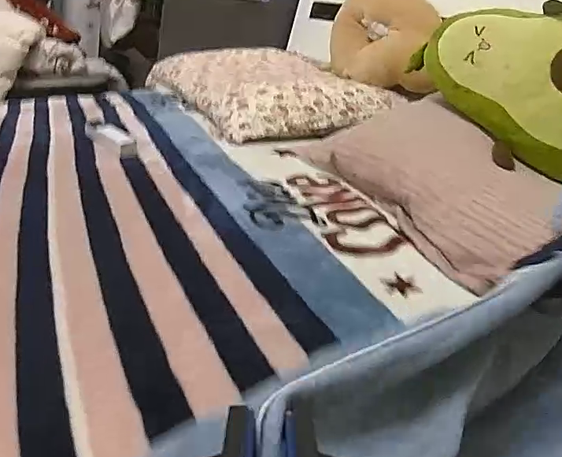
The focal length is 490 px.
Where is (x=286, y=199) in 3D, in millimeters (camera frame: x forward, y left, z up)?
(595, -7, 36)

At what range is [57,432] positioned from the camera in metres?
0.235

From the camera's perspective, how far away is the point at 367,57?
3.207 ft

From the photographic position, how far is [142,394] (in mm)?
277

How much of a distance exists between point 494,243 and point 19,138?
2.481 ft

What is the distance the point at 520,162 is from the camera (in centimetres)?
61.5

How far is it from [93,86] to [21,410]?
65.50 inches

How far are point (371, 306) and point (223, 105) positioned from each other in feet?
1.853

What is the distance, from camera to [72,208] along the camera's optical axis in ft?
1.696

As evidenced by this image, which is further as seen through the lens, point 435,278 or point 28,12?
point 28,12

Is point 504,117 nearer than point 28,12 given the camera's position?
Yes

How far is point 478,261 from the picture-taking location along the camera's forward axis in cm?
44.5

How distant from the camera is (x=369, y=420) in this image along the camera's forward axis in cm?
14.4

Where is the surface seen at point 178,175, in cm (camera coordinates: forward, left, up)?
(64.6, 13.9, 7.4)

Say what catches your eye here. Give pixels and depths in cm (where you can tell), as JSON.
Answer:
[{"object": "pants", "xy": [429, 410]}, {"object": "striped blanket", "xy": [51, 268], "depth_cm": 39.9}]

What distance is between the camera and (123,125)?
2.798 feet

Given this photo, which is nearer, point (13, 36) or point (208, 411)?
point (208, 411)

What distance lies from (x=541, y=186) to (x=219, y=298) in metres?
0.418
